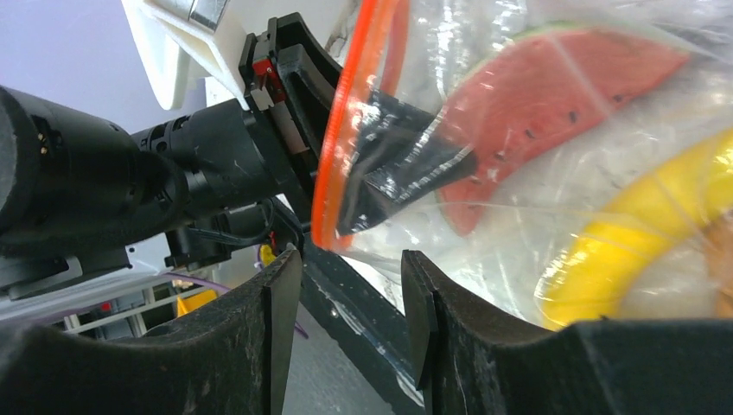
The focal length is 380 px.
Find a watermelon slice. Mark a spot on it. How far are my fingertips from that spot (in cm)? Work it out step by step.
Where the fingertips would meet: pixel (352, 256), depth ~ 14.9 cm
Watermelon slice: pixel (571, 71), depth ~ 17.4 cm
Forward = object depth - fingertip depth = 17.4 - 14.9 = 2.5 cm
Right of the fingertips ~ 10.1 cm
Down from the fingertips ~ -8.3 cm
Straight-line distance = sqrt(forward**2 + right**2 + down**2) = sqrt(2.5**2 + 10.1**2 + (-8.3)**2) = 13.3 cm
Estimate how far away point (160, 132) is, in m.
0.191
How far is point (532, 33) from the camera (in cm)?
17.5
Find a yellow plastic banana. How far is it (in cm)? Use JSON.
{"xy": [678, 198], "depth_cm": 15.8}
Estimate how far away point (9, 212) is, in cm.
11.8
